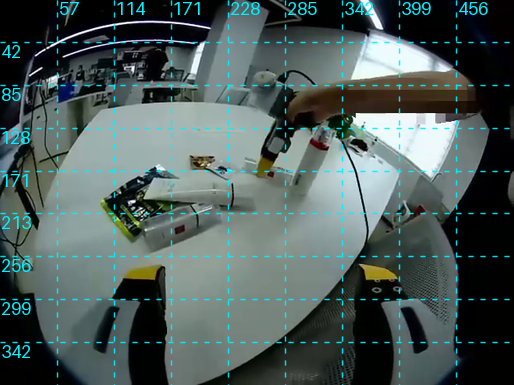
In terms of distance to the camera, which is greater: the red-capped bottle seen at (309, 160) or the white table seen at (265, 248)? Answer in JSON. {"estimate": "red-capped bottle"}
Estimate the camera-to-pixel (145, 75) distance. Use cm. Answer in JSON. {"estimate_cm": 238.7}
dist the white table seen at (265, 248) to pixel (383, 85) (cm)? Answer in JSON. {"estimate_cm": 32.7}
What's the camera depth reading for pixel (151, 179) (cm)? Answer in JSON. {"estimate_cm": 28.2}
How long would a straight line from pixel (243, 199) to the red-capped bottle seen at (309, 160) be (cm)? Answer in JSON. {"estimate_cm": 16.8}
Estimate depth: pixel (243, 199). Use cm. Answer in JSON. {"estimate_cm": 29.5}
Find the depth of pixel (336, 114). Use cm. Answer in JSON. {"estimate_cm": 24.8}
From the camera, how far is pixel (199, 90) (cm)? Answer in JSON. {"estimate_cm": 248.8}
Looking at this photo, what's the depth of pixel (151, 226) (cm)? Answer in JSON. {"estimate_cm": 18.5}
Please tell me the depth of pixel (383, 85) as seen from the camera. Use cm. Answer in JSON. {"estimate_cm": 17.6}
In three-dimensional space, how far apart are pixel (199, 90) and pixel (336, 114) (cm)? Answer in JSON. {"estimate_cm": 305.7}
